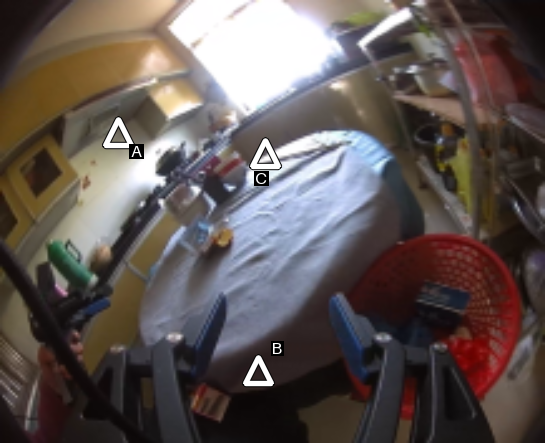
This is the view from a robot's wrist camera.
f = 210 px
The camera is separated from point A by 49.5 in.
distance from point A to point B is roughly 79.5 in
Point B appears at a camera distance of 9.4 in.
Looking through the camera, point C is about 67.7 in away.
